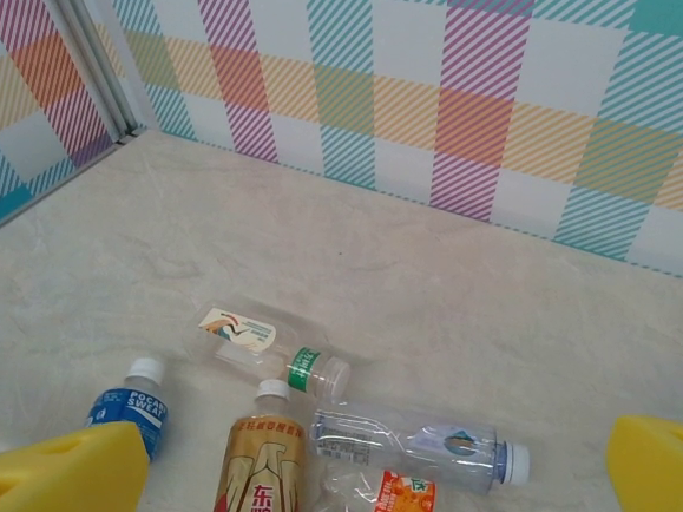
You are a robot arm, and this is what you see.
To crop away whatever lies beyond the pale blue label at column 419, row 438, on the side opposite the white cap at column 148, row 369, which edge of the image would you trim, right or left?
Answer:
right
If someone looked at this image through the back of the sheet, on which side of the white cap at column 148, row 369 would they see the pale blue label at column 419, row 438, right or left?
Answer:
left
